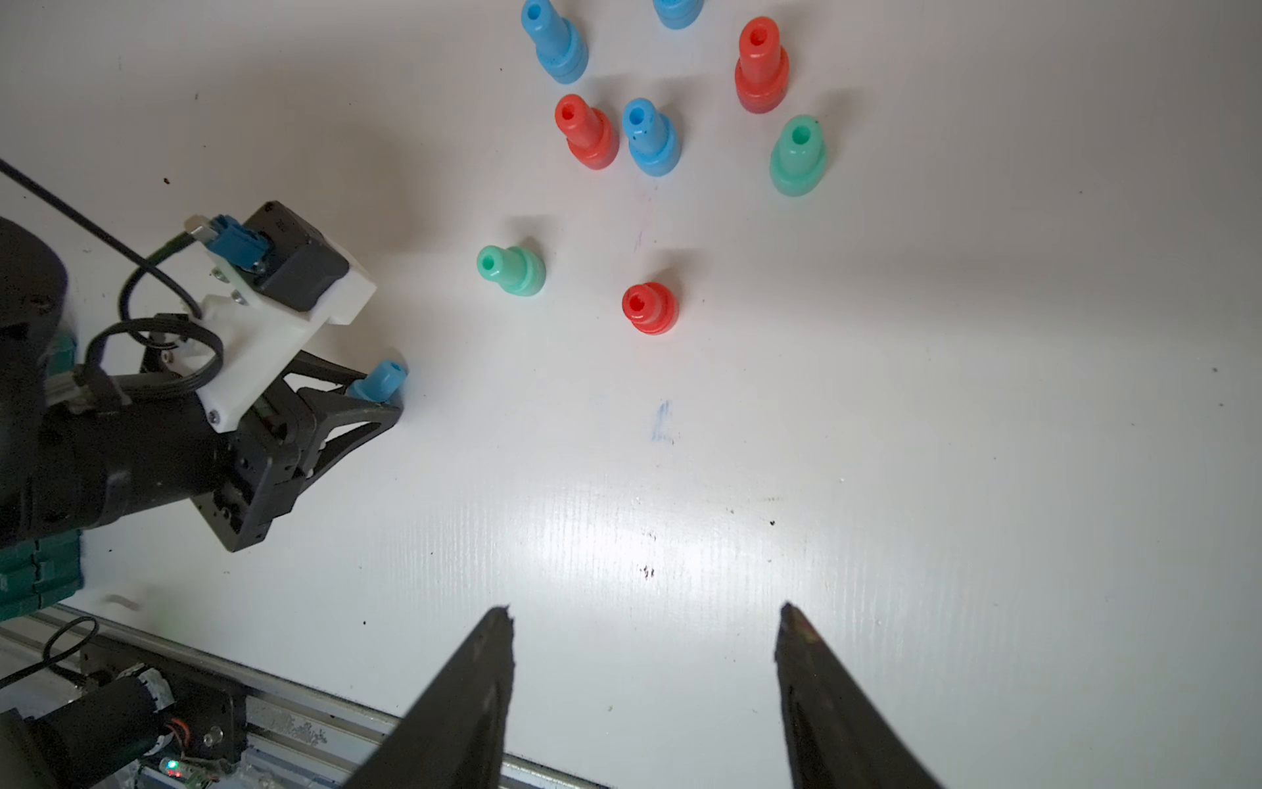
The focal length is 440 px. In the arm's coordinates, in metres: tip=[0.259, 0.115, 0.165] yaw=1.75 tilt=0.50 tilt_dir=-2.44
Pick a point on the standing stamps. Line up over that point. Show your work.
Standing stamps: pixel (648, 138)
Spot straight below the gripper: (717, 474)
Gap right in the picture ≈ -0.031 m
Gap up in the picture ≈ 0.159 m
Picture right, in the arm's axes = (cos(yaw), sin(yaw)) = (cos(1.75), sin(1.75)) = (-0.178, 0.984)
Picture up, in the arm's axes = (-sin(yaw), cos(yaw)) = (-0.984, -0.178)
Move = gap right × picture right + gap up × picture up = -0.031 × (-0.178, 0.984) + 0.159 × (-0.984, -0.178) = (-0.151, -0.059) m
Target = tip + move = (0.259, 0.115) + (-0.151, -0.059) = (0.108, 0.056) m
Length of the move = √((-0.151)² + (-0.059)²) = 0.162 m
Lined up before the move (within 0.02 m)? 0.162 ≥ 0.02, so no
